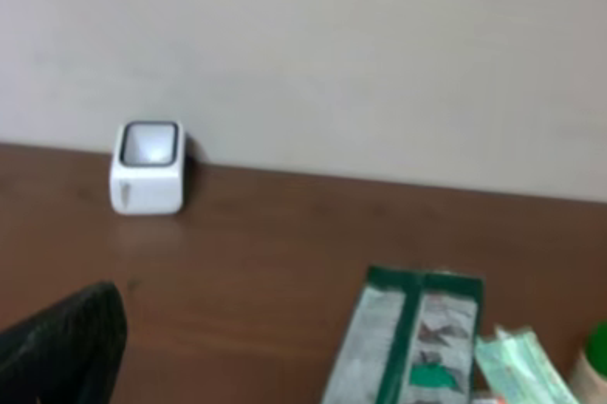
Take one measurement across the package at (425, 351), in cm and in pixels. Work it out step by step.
Physical span ≈ 13.1 cm
Endpoints: (342, 342), (473, 357)
Span in pixels = √((473 - 342)² + (357 - 342)²) = 132 px
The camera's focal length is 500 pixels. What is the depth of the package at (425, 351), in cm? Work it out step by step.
Distance = focal length · physical span / span in pixels = 500 · 13.1 / 132 = 49.6 cm
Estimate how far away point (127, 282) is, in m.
0.573
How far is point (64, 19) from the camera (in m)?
0.686
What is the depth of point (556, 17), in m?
0.697
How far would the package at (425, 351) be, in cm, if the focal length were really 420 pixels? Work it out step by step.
Distance = focal length · physical span / span in pixels = 420 · 13.1 / 132 = 41.7 cm
